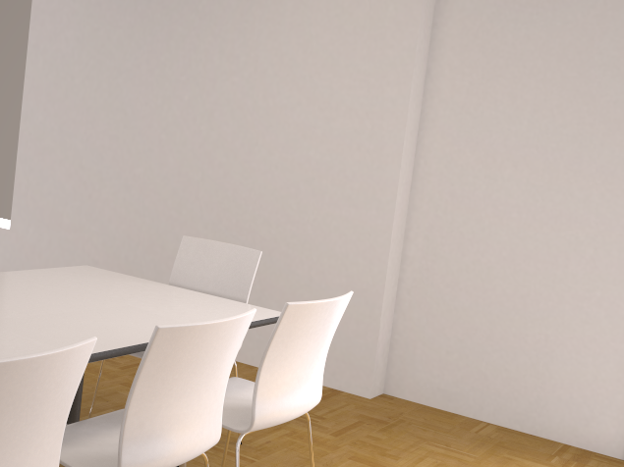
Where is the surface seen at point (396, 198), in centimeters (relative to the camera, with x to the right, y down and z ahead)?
(49, -20, 510)

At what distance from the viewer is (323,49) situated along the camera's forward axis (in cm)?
531

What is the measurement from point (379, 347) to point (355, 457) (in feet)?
3.67

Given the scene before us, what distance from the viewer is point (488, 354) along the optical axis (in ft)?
16.5

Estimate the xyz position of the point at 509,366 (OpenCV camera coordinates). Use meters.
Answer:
(1.12, 0.75, 4.98)

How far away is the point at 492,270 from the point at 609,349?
757mm

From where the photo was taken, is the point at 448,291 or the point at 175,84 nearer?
the point at 448,291

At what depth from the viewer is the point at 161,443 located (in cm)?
250

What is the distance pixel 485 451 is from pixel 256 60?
2.76 meters

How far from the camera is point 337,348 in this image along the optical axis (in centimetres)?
532

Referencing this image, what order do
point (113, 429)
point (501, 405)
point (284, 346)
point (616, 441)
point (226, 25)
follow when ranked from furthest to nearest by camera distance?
point (226, 25)
point (501, 405)
point (616, 441)
point (284, 346)
point (113, 429)

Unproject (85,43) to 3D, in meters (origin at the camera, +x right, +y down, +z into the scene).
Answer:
(-1.65, -1.39, 6.30)

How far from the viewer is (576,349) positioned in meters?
4.79

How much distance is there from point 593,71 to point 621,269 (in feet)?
3.53

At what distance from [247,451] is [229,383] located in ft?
2.47

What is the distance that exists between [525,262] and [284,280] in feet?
4.90

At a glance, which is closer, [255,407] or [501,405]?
[255,407]

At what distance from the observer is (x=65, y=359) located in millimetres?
2005

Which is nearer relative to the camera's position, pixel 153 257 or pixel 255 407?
pixel 255 407

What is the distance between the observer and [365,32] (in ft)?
17.0

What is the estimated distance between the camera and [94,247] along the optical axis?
248 inches

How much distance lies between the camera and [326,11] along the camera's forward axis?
5.30 meters

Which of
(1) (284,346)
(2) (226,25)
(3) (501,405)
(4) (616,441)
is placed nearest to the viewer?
(1) (284,346)
